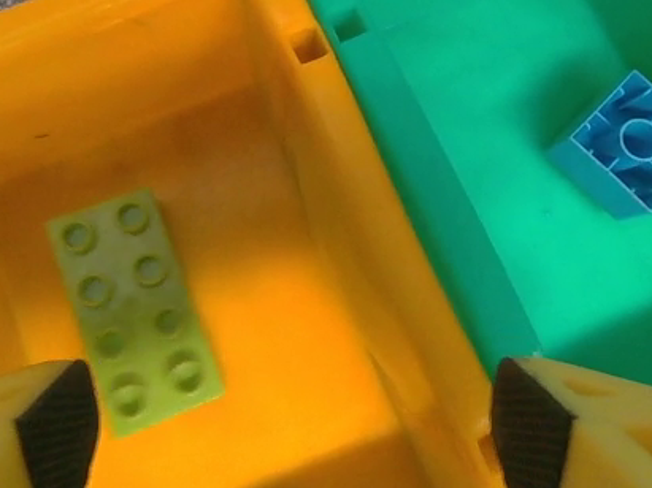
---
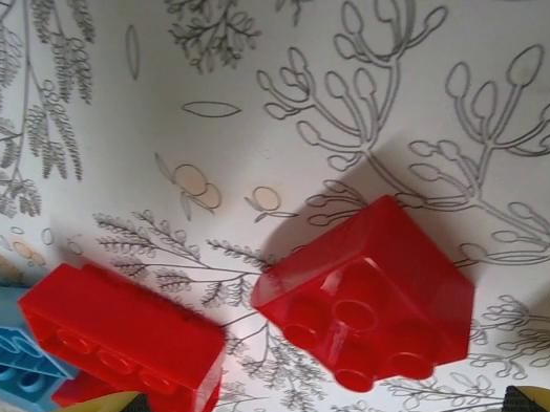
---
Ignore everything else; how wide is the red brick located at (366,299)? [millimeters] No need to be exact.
38 mm
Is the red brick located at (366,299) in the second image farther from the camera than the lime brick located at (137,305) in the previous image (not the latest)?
Nope
